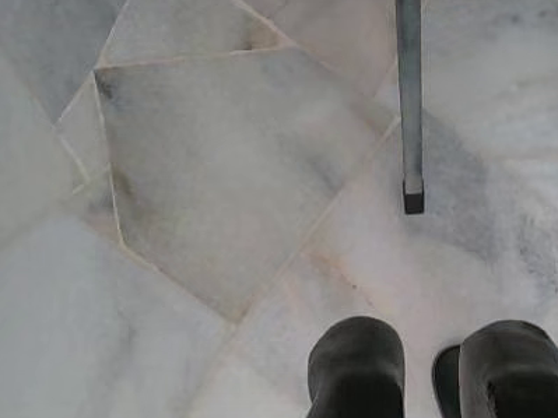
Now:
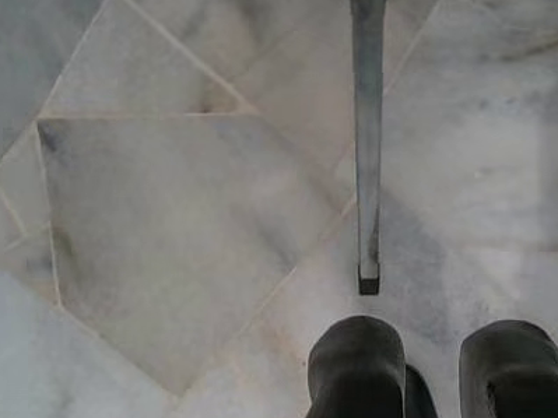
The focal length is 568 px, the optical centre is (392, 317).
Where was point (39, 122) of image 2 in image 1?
[96, 72]
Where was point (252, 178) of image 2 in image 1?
[295, 108]
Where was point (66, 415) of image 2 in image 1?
[131, 348]
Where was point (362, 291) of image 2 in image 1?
[408, 210]
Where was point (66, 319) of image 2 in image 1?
[127, 256]
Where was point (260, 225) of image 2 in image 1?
[306, 153]
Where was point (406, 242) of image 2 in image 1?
[448, 160]
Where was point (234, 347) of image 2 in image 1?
[286, 273]
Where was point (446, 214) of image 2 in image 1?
[486, 129]
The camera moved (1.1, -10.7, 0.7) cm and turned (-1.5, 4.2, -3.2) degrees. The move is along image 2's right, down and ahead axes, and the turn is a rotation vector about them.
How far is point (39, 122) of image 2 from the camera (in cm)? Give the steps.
In image 1: (96, 72)
Lens distortion: small
Without the rotation = (96, 72) rotated by (1.5, -4.2, 3.2) degrees = (52, 25)
Parallax in y = 25 − 122 = -97 px
Pixels from centre = 25 − 317 = -292 px
Depth = (focal length × move down − pixels from centre × move ahead) / parallax = (568 × (-10.7) − (-292) × 0.7) / (-97) = (-6077.6 − (-204.4)) / (-97) = -5873.2 / (-97) = 60.5 cm
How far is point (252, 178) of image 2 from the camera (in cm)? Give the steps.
In image 1: (295, 108)
Lens distortion: small
Without the rotation = (295, 108) rotated by (1.5, -4.2, 3.2) degrees = (263, 81)
Parallax in y = 81 − 178 = -97 px
Pixels from centre = 81 − 317 = -236 px
Depth = (focal length × move down − pixels from centre × move ahead) / parallax = (568 × (-10.7) − (-236) × 0.7) / (-97) = (-6077.6 − (-165.2)) / (-97) = -5912.4 / (-97) = 61.0 cm
